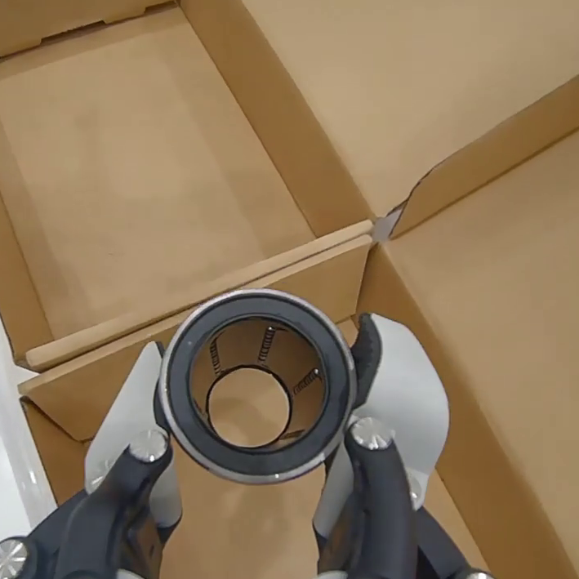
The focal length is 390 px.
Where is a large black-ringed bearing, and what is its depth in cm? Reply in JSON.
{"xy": [265, 330], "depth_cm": 11.2}
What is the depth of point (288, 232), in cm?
28.7
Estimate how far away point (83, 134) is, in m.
0.299
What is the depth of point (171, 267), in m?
0.276
